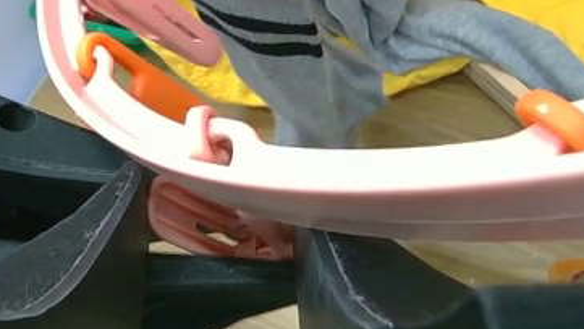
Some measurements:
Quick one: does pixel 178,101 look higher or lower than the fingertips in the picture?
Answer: higher
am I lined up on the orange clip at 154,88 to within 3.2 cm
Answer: yes
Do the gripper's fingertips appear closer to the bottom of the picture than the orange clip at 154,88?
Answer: yes
